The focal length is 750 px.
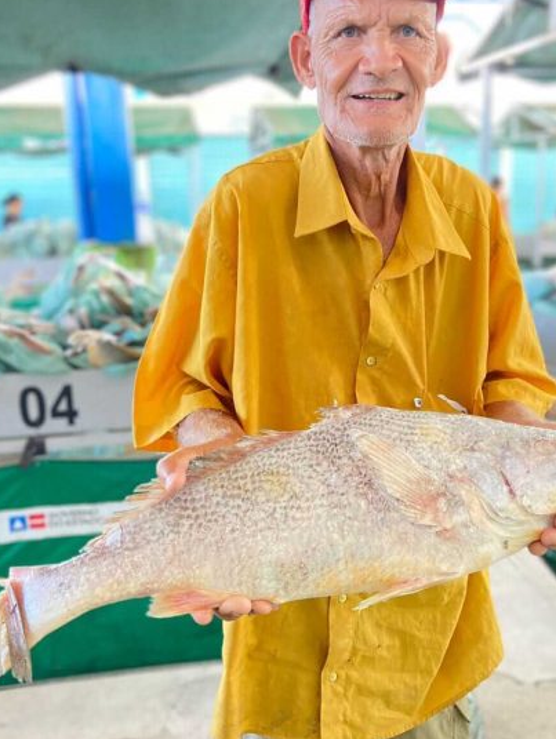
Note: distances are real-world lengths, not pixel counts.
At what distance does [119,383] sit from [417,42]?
1939mm

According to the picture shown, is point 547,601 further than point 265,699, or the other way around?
point 547,601

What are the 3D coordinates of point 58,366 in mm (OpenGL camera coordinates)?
(-838, 13, -2882)

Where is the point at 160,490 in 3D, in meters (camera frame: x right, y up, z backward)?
(-0.21, -0.21, -1.33)

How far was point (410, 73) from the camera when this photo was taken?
4.16 ft

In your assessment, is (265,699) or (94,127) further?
(94,127)

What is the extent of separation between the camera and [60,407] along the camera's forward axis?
2879 mm

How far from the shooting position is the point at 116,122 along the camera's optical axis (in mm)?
7442

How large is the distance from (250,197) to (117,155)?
6585 millimetres

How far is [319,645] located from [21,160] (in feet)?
66.8

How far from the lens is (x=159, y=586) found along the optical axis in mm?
1329

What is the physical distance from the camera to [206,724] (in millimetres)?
2857

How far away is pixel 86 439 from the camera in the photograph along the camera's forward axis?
2930mm

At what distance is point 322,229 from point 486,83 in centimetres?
446

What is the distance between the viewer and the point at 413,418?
131 centimetres

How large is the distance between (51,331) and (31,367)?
1.54ft

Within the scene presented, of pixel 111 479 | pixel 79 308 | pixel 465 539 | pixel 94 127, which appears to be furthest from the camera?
pixel 94 127

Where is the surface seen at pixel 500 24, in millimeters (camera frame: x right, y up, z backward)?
(1515, 2356, -5045)

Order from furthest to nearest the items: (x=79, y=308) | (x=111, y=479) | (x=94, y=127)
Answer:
1. (x=94, y=127)
2. (x=79, y=308)
3. (x=111, y=479)

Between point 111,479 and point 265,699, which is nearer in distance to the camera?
point 265,699

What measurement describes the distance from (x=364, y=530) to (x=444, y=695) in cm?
46

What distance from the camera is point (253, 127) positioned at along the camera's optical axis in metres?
11.6

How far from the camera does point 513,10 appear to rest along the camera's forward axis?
484cm
